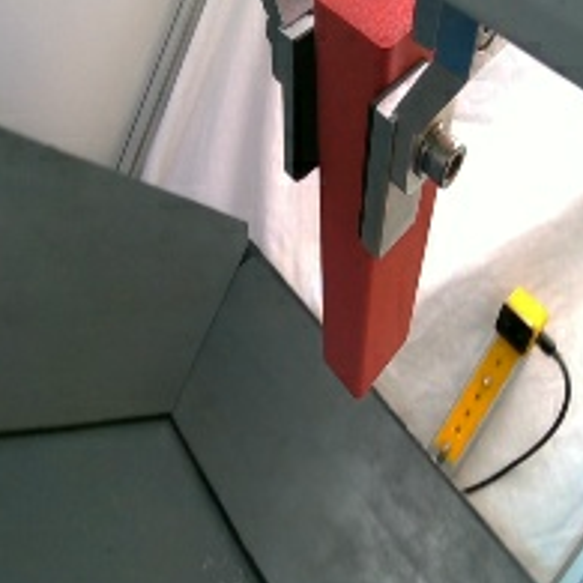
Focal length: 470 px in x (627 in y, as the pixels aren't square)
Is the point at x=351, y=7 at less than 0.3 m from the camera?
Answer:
yes
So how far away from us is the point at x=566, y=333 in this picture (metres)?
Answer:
0.538 m
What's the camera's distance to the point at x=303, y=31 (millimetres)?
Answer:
116 mm
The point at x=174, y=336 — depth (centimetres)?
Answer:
58.1 cm
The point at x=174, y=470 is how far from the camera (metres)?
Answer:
0.522 m
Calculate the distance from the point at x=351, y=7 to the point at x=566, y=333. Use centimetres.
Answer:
53.9 cm
